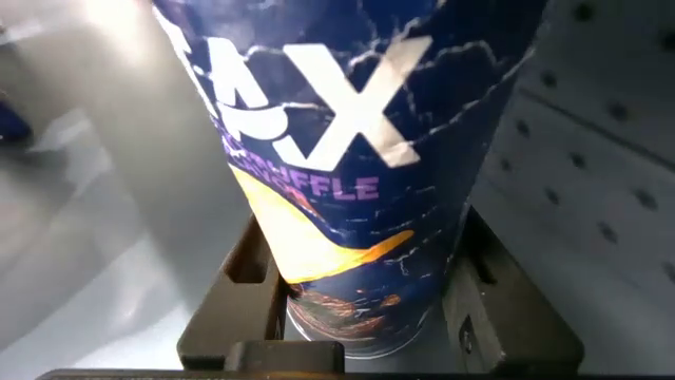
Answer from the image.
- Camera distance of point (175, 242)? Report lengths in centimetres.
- It's 19.9 centimetres away.
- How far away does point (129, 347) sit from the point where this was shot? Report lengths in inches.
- Depth: 6.5 inches.
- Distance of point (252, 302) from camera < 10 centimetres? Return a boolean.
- true
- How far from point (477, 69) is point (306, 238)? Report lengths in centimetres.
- About 4.0 centimetres.
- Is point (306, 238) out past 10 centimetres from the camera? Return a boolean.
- false
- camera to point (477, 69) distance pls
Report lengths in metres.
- That's 0.044 metres.
